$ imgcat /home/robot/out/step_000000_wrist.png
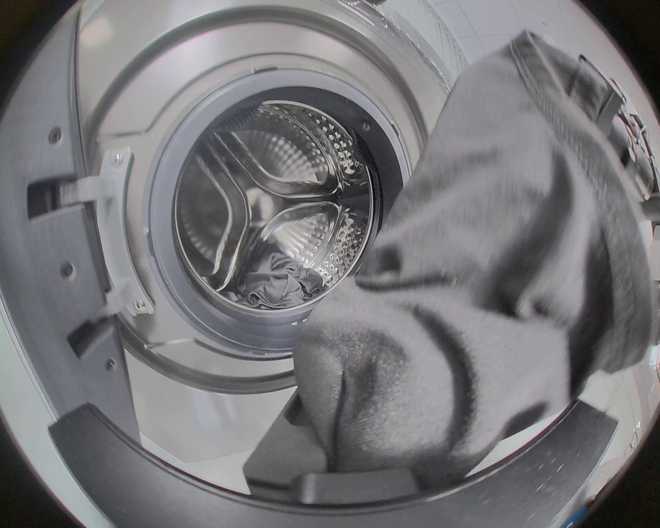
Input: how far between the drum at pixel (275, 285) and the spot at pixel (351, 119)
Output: 29.0cm
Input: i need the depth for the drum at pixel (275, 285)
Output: 32.2cm
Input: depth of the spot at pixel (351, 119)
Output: 18.3cm
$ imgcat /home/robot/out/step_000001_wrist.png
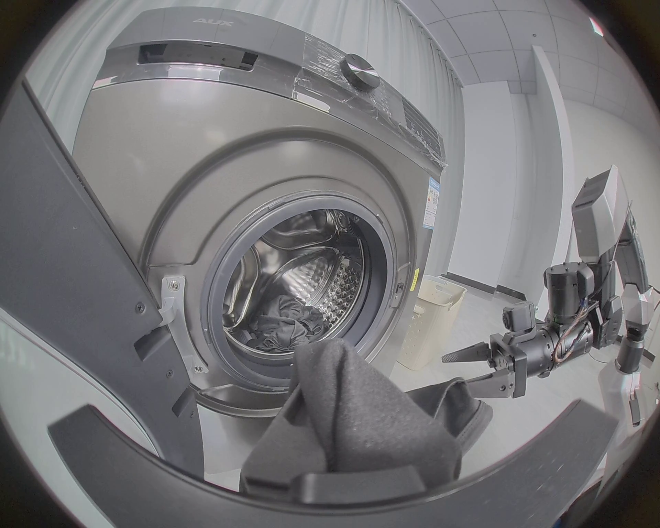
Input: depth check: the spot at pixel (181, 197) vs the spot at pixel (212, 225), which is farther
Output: The spot at pixel (212, 225)
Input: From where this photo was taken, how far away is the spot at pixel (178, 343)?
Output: 14.9cm
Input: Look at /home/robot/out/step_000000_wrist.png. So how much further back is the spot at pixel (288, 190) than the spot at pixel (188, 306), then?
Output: 29.6cm
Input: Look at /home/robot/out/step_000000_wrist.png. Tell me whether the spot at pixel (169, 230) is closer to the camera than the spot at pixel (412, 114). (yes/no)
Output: Yes
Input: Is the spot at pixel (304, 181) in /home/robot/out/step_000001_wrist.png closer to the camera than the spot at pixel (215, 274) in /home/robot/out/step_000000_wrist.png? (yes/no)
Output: Yes
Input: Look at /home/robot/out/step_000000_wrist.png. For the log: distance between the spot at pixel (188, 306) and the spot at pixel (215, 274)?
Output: 31.6cm
